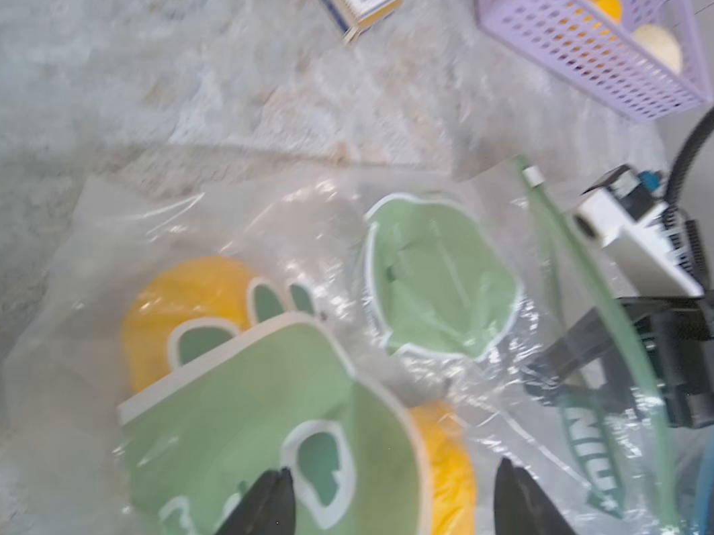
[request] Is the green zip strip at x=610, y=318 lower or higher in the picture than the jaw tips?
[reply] higher
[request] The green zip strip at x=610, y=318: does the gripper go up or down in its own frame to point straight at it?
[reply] down
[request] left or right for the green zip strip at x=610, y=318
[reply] right
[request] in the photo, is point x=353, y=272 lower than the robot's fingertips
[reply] no
